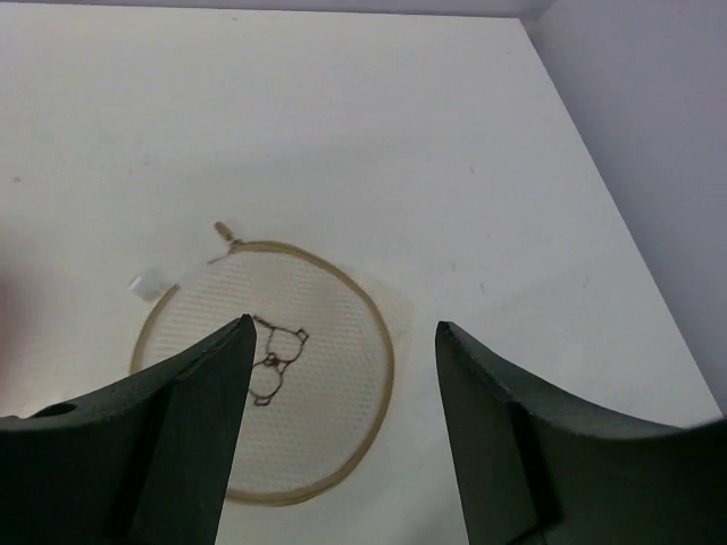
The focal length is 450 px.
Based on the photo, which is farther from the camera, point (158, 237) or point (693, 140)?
point (693, 140)

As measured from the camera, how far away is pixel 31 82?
31.8cm

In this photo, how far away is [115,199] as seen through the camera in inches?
12.53

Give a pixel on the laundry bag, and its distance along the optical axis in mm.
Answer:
(284, 397), 325 mm

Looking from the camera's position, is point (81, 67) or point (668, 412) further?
point (668, 412)

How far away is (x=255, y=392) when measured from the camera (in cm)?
31.8

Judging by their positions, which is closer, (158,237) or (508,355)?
(158,237)

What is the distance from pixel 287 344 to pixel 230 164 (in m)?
0.155

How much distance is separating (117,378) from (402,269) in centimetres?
23.8

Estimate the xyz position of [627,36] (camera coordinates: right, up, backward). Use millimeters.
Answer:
(334, 300, -552)

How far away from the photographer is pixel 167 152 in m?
0.345

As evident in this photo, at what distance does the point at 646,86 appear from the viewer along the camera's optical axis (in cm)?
54.9

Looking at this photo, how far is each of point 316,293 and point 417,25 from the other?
0.360 m

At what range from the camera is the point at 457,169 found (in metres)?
0.471

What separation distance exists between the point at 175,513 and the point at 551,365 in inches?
16.56

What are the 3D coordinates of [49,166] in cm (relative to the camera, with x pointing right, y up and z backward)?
(-21.8, 7.6, -30.6)

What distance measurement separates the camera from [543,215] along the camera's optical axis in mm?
506

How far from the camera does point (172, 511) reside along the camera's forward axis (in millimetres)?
87
